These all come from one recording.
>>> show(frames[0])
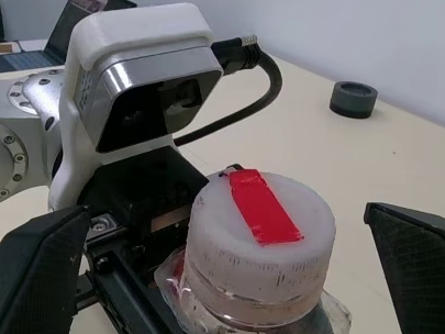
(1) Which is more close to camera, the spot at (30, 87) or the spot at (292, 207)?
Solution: The spot at (292, 207).
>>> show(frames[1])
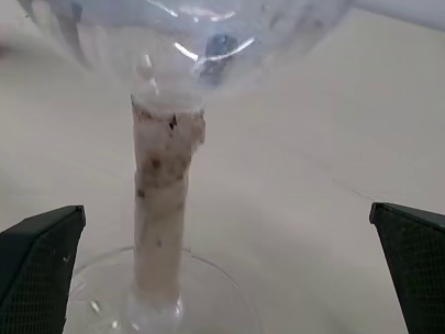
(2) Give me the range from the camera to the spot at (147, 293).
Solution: Approximately 131 mm.
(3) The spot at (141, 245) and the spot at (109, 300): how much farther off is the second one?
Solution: Approximately 30 mm.
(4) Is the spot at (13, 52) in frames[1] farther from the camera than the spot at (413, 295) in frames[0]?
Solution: Yes.
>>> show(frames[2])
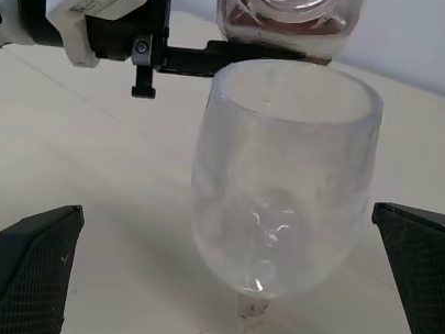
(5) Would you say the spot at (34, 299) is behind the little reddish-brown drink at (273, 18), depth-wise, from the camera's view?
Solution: No.
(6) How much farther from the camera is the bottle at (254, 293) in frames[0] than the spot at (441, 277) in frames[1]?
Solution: 29 mm.
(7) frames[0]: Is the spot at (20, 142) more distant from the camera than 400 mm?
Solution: No.
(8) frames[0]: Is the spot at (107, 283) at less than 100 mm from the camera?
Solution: No.
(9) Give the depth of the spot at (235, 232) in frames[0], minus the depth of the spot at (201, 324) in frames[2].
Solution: -165 mm.
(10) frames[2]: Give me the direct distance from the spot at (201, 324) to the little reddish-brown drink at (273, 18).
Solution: Approximately 193 mm.
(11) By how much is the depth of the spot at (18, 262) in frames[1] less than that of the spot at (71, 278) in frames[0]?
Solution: 21 mm.
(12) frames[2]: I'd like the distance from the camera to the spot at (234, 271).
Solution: Approximately 164 mm.
